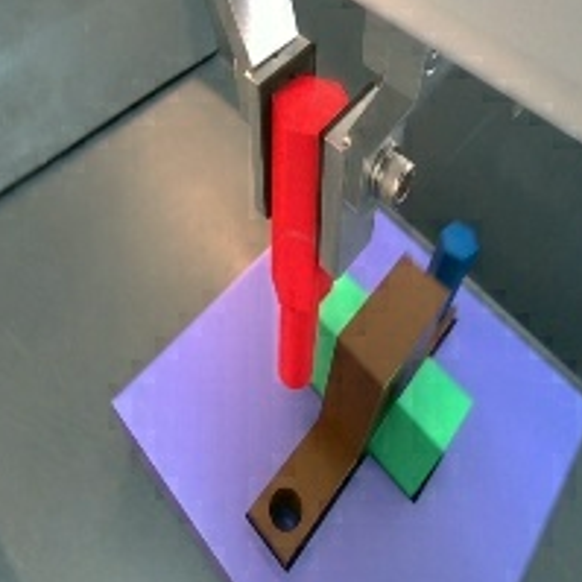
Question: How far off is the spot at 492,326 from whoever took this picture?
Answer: 13.2 in.

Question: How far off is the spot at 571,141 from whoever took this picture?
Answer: 12.8 in.

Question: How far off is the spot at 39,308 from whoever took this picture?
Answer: 14.7 in.

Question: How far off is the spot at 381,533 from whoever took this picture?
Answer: 10.3 in.

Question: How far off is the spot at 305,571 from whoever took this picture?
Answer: 9.8 in.

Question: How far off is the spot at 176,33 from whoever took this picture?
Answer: 20.2 in.

